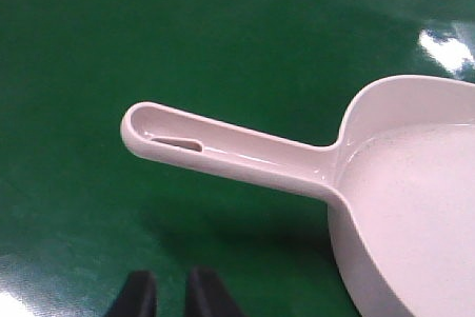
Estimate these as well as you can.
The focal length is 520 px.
how long is the handle actually, not in the image
A: 116 mm
B: 454 mm
C: 59 mm
D: 229 mm
A
The handle and the pan: which one is nearer to the camera?
A: the pan
B: the handle
B
Please estimate how far the handle at pixel <165, 134> lies from the pan at pixel <418, 180>.
A: 198 mm
B: 125 mm
A
